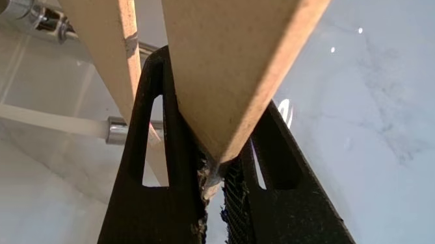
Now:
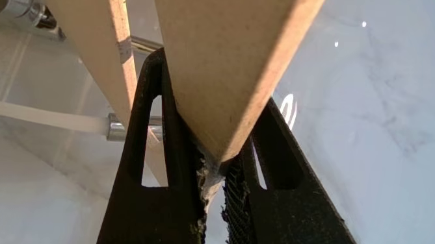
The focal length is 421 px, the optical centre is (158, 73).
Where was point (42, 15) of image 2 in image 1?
[42, 17]
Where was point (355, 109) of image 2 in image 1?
[353, 116]
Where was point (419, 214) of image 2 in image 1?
[415, 221]
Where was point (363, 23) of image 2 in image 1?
[360, 30]
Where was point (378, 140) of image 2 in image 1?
[374, 147]
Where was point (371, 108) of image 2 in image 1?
[368, 115]
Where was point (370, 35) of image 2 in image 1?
[368, 42]
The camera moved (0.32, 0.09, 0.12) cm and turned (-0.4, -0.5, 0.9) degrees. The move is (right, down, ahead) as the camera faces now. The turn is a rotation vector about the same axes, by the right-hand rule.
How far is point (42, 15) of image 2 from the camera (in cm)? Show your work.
Match in image 1: (42, 17)
Lens distortion: small
Corrected for the turn = (42, 17) rotated by (0.4, 0.5, -0.9) degrees = (45, 16)
Shift in x = 45 − 42 = 3 px, too small to triangulate
Depth ≈ 52.2 cm
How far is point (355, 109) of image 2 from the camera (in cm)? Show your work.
Match in image 1: (353, 116)
Lens distortion: small
Corrected for the turn = (353, 116) rotated by (0.4, 0.5, -0.9) degrees = (358, 110)
Shift in x = 358 − 355 = 3 px, too small to triangulate
Depth ≈ 55.1 cm
